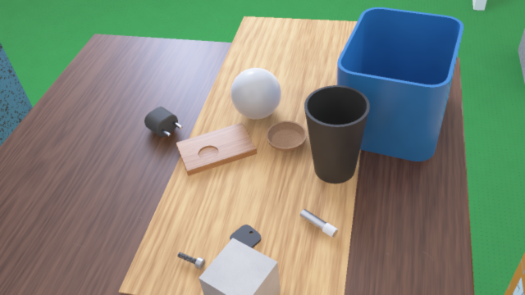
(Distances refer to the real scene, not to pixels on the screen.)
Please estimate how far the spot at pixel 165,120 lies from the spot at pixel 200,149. ~6.5 cm
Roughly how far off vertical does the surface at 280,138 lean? ~90°
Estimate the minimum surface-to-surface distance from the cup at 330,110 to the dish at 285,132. ~2.5 cm
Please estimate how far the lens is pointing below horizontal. ~44°
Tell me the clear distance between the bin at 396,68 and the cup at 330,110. ~0.7 cm
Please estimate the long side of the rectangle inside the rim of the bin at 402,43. ~14.0 cm
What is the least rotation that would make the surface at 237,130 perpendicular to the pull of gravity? ~0°
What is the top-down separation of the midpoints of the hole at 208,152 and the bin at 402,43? ~24.5 cm
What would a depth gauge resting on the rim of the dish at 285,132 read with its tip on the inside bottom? ~0.9 cm
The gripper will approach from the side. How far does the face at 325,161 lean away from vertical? ~6°
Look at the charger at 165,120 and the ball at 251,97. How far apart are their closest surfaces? ~7.2 cm
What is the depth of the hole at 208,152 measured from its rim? ~0.3 cm
